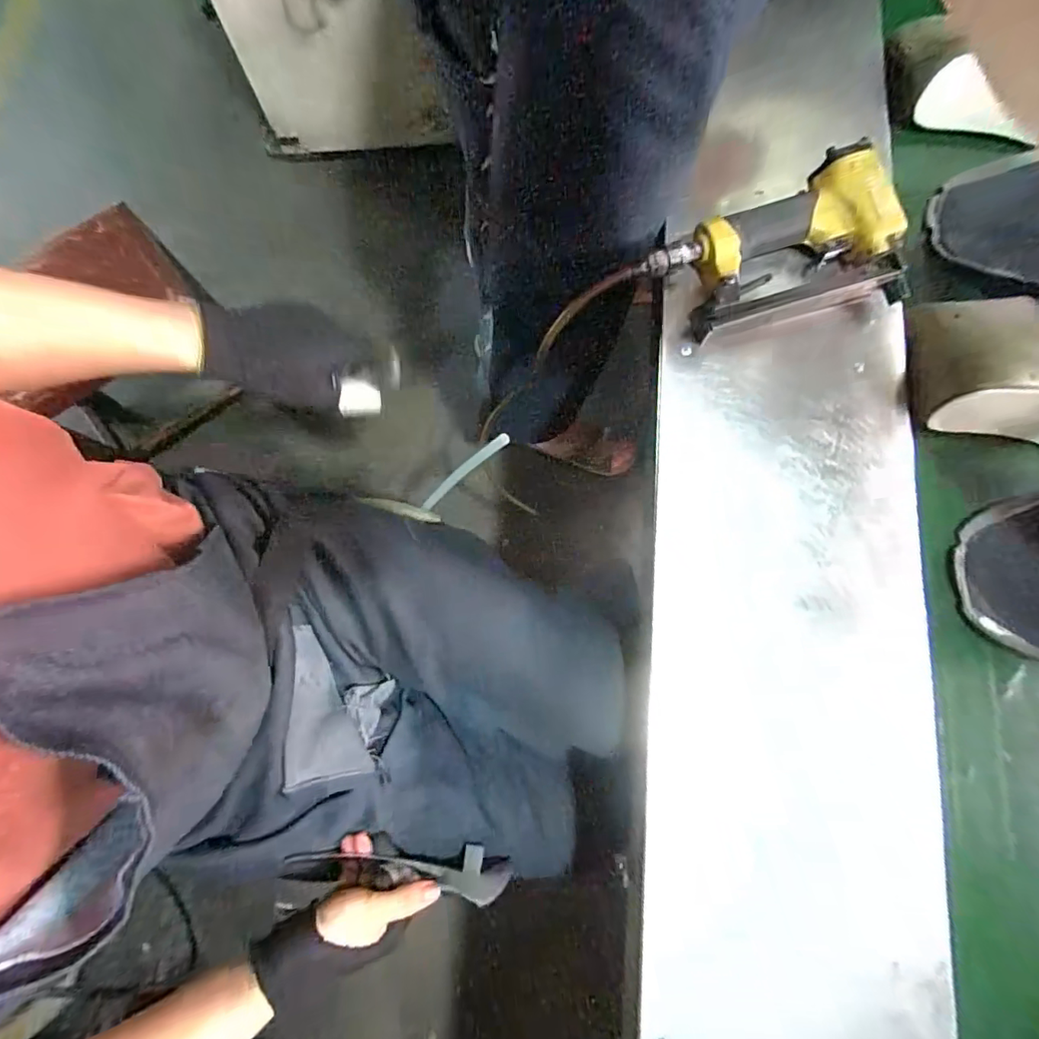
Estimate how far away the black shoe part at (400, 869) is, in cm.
45.2
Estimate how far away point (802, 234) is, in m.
0.422
